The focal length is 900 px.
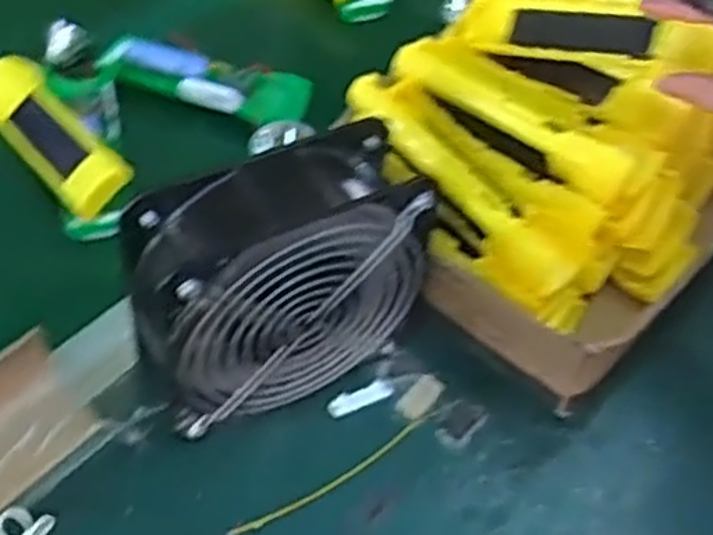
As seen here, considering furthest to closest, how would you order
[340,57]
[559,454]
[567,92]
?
[340,57] > [567,92] > [559,454]

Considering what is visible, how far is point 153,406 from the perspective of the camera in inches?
19.61

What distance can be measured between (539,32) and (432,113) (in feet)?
0.37

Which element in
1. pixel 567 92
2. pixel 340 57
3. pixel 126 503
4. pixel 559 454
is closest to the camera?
pixel 126 503

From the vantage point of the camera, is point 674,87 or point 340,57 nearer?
point 674,87

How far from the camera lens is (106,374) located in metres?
0.51

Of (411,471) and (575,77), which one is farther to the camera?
(575,77)

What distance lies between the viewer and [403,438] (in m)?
0.52

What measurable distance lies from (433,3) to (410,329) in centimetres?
37.0

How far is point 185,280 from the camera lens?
39.1 cm

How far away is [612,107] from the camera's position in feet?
1.91

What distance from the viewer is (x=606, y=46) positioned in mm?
590

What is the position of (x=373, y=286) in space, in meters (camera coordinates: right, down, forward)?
(0.009, 0.010, 0.471)

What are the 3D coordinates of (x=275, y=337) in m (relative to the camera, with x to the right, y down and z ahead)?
(-0.042, 0.036, 0.457)

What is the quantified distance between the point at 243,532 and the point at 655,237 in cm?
30.9

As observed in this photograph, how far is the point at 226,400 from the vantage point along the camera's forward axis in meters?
0.48

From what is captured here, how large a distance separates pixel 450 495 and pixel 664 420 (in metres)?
0.14

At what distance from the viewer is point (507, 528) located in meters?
0.49

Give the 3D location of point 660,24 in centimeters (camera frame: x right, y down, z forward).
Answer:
(18.3, -14.7, 56.1)

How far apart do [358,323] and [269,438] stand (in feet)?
0.27

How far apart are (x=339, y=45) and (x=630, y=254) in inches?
14.09

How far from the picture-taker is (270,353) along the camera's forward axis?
1.528 ft

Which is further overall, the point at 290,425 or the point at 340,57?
the point at 340,57
